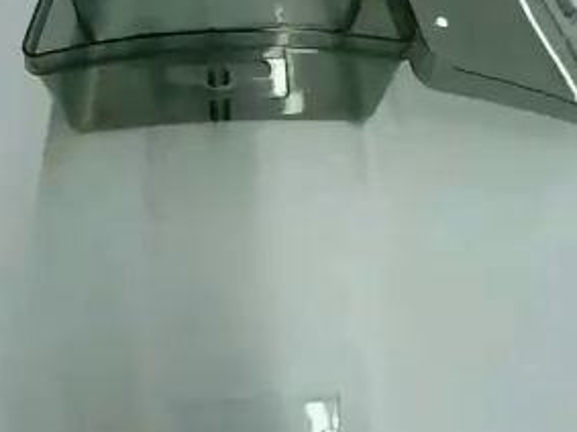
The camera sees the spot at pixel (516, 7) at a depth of 170 millimetres.
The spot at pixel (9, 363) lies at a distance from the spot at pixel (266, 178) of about 106 millimetres.
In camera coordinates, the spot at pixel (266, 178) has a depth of 145 millimetres.
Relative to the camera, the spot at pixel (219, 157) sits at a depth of 146 millimetres.
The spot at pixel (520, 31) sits 162 millimetres from the camera.
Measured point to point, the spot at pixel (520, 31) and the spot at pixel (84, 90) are 177 millimetres apart.
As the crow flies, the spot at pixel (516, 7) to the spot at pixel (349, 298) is 164 millimetres.
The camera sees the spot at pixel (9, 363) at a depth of 112 millimetres.
